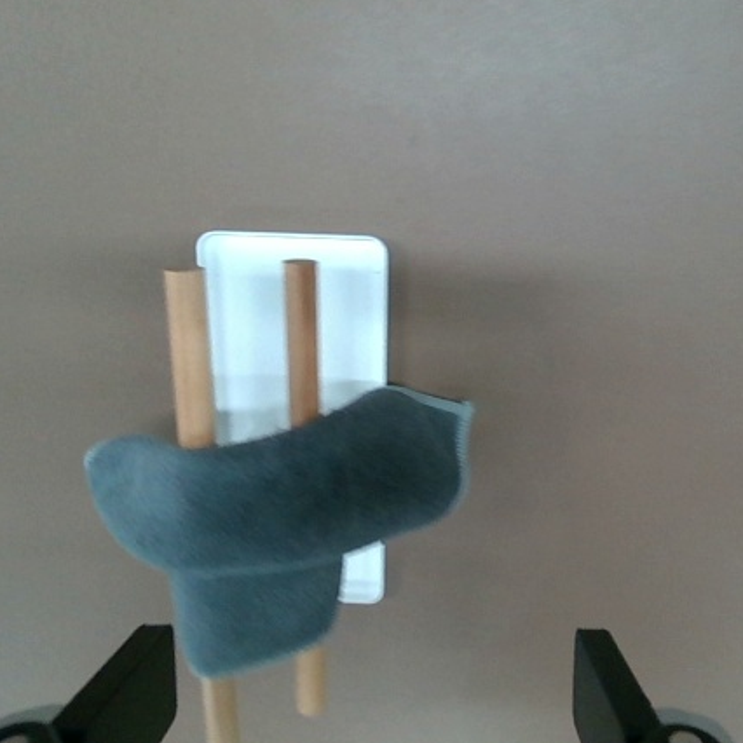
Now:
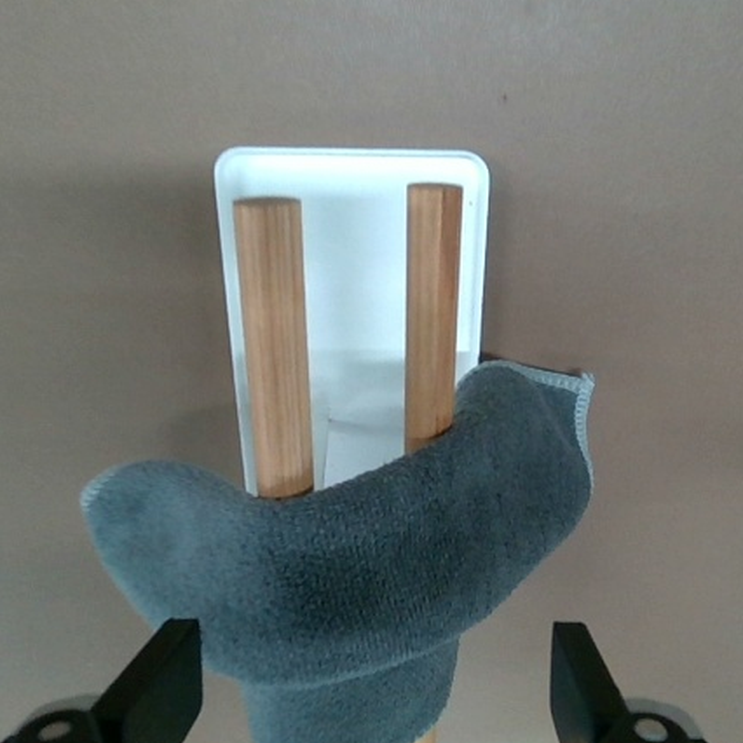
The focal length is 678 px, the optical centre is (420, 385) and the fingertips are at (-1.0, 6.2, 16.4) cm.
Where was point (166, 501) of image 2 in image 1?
[132, 456]
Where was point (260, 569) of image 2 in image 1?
[173, 491]
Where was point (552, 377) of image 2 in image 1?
[438, 402]
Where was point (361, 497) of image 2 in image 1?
[241, 452]
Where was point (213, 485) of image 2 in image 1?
[158, 444]
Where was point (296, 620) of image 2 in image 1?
[193, 525]
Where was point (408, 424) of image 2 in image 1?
[290, 415]
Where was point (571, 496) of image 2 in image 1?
[435, 487]
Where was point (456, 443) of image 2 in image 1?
[316, 427]
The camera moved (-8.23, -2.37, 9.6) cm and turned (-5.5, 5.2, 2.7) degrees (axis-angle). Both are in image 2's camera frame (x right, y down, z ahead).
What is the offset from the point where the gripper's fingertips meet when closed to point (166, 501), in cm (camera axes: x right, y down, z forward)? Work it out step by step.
In image 1: (132, 456)
Lens distortion: small
Without the rotation = (132, 456) rotated by (5.5, -5.2, -2.7) degrees = (61, 408)
Disparity in x = 61 - 166 = -105 px
Pixels from centre = 61 - 420 = -359 px
Depth = (focal length * move right - pixels from centre * move ahead) / disparity = (678 * (-8.23) - (-359) * 9.6) / (-105) = (-5579.94 - (-3446.4)) / (-105) = -2133.54 / (-105) = 20.3 cm
Right of the camera = (x - centre x) * depth / focal length = (166 - 420) * 20.3 / 678 = -7.6 cm
Down from the camera = (y - centre y) * depth / focal length = (501 - 385) * 20.3 / 678 = 3.5 cm
From the fingertips = (right, down, depth) - fingertips = (-7.6, 3.5, 20.3) - (-1.0, 6.2, 16.4) = (-6.6, -2.7, 3.9) cm
Between the fingers? no
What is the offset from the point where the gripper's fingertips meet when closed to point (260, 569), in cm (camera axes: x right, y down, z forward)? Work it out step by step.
In image 1: (173, 491)
Lens distortion: small
Without the rotation = (173, 491) rotated by (5.5, -5.2, -2.7) degrees = (108, 441)
Disparity in x = 108 - 260 = -152 px
Pixels from centre = 108 - 420 = -312 px
Depth = (focal length * move right - pixels from centre * move ahead) / disparity = (678 * (-8.23) - (-312) * 9.6) / (-152) = (-5579.94 - (-2995.2)) / (-152) = -2584.74 / (-152) = 17.0 cm
Right of the camera = (x - centre x) * depth / focal length = (260 - 420) * 17.0 / 678 = -4.0 cm
Down from the camera = (y - centre y) * depth / focal length = (569 - 385) * 17.0 / 678 = 4.6 cm
From the fingertips = (right, down, depth) - fingertips = (-4.0, 4.6, 17.0) - (-1.0, 6.2, 16.4) = (-3.0, -1.6, 0.6) cm
Between the fingers? maybe
